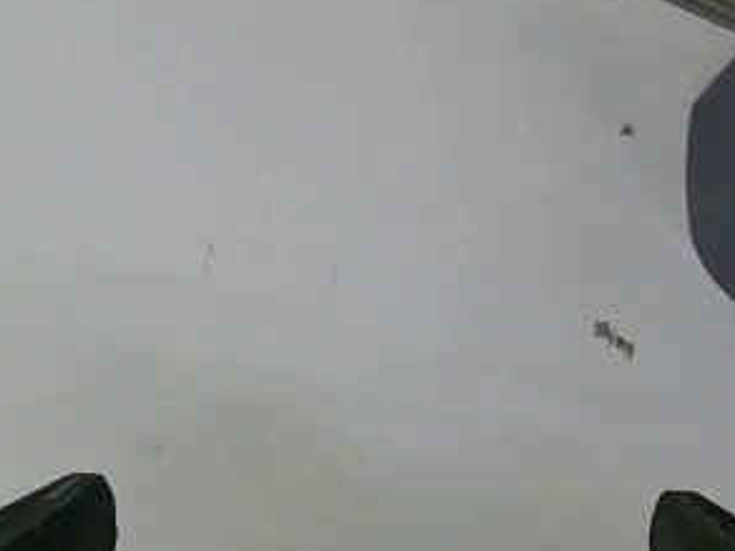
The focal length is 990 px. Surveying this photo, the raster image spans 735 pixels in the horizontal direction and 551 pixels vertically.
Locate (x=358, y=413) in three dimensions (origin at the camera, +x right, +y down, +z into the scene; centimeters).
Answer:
(-0.4, 6.6, 46.5)

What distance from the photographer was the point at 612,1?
723mm

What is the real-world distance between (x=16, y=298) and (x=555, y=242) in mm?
301

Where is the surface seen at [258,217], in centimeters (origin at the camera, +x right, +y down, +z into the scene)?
(-5.3, -2.7, 49.7)

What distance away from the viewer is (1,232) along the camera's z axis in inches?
17.16

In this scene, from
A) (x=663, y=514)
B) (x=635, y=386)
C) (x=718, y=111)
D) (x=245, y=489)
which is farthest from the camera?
(x=718, y=111)

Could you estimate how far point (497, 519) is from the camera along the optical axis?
1.535 feet

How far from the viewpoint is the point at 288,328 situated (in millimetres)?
472

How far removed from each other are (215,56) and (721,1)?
472 millimetres

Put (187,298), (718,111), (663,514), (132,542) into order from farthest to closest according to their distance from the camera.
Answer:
1. (718,111)
2. (187,298)
3. (132,542)
4. (663,514)

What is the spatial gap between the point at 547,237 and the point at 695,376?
121mm

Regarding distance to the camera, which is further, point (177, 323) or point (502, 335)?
point (502, 335)

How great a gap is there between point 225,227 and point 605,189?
0.26 meters

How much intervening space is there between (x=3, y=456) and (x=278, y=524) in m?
0.12

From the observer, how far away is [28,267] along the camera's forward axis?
0.43 meters

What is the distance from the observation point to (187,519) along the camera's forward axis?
1.328 ft

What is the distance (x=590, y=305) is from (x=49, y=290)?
296 mm

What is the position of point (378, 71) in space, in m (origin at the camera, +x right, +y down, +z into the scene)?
(0.007, -0.115, 0.584)

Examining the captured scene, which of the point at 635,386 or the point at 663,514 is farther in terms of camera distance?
the point at 635,386

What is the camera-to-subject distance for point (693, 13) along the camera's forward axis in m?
0.78

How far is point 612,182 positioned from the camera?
62.6 centimetres

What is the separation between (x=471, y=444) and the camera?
1.583ft
